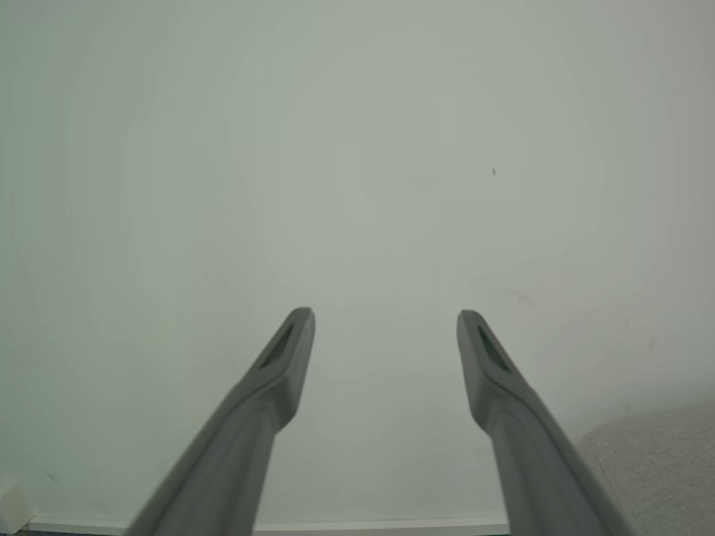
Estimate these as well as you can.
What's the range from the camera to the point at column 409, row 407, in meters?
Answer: 0.524 meters.
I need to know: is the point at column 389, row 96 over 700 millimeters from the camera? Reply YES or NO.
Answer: NO.
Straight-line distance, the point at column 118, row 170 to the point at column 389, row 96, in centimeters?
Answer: 38.6 centimeters.
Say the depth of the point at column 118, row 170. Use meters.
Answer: 0.539 meters.
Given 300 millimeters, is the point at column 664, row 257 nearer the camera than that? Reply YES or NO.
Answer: NO.
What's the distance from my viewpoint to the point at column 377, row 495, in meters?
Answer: 0.570 meters.
